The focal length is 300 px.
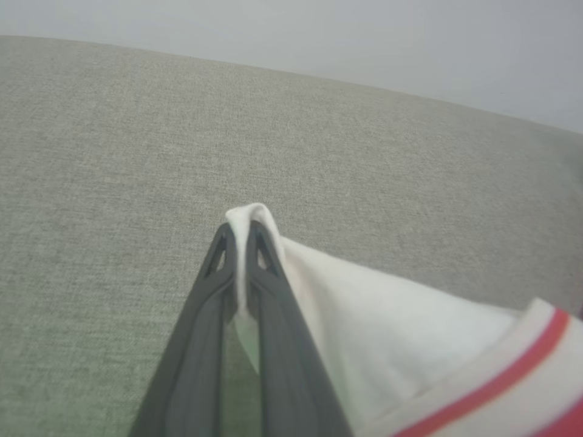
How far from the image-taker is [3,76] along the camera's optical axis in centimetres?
19.0

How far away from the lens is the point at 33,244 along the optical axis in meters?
0.114

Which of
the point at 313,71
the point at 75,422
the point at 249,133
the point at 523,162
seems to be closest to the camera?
the point at 75,422

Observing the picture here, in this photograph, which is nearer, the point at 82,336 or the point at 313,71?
the point at 82,336

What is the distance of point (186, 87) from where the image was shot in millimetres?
235

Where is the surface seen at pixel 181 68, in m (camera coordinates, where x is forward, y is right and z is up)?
(0.264, -0.103, 0.142)

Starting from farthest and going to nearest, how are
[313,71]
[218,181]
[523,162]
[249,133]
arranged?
[313,71]
[523,162]
[249,133]
[218,181]

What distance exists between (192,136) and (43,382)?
0.149m

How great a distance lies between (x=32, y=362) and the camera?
0.091m

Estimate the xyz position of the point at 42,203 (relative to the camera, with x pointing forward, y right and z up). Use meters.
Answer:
(0.128, -0.120, 0.007)

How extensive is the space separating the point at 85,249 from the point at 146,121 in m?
0.104

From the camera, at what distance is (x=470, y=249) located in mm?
183

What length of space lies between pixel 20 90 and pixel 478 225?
1.064 ft

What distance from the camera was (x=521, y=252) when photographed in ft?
0.640

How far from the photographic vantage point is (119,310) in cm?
10.9

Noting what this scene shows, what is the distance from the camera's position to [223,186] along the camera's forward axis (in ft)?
0.541

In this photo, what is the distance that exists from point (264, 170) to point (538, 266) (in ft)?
0.576

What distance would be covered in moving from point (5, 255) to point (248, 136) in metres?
0.149

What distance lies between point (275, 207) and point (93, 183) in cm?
9.7

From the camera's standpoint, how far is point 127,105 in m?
0.196

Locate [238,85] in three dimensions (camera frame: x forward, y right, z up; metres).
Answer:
(0.258, -0.048, 0.119)

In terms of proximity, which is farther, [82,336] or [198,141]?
[198,141]
